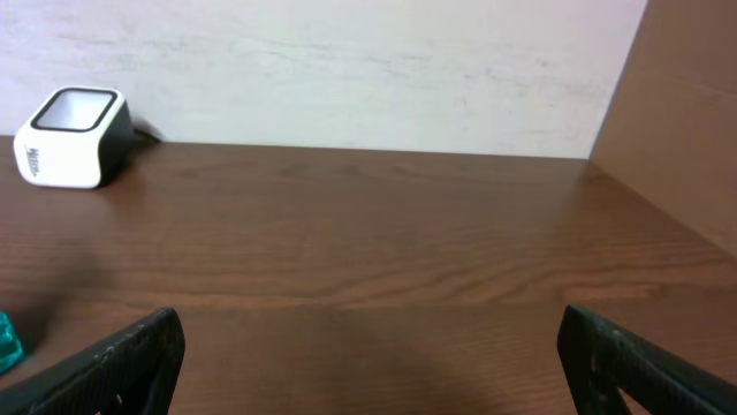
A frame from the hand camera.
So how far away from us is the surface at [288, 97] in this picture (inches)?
About 22.1 inches.

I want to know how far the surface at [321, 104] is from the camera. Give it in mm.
About 576 millimeters.

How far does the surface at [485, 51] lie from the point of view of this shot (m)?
About 0.574 meters.

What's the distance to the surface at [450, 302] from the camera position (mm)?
About 337 millimeters.

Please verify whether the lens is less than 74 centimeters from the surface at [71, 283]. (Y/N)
Y.

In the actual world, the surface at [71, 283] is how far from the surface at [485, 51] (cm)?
About 59.0 centimeters.

